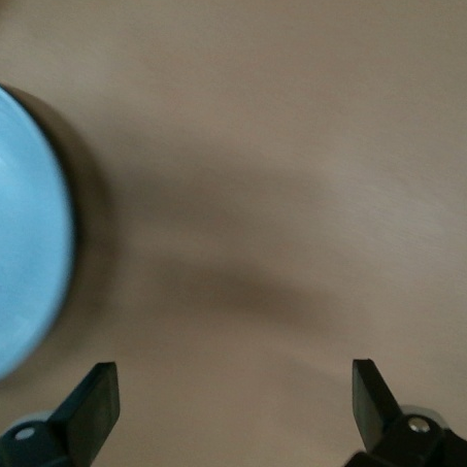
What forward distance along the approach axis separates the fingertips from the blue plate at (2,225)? 8.6 cm.
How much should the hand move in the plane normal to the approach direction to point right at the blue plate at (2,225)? Left by 14.7 cm, up by 4.8 cm.
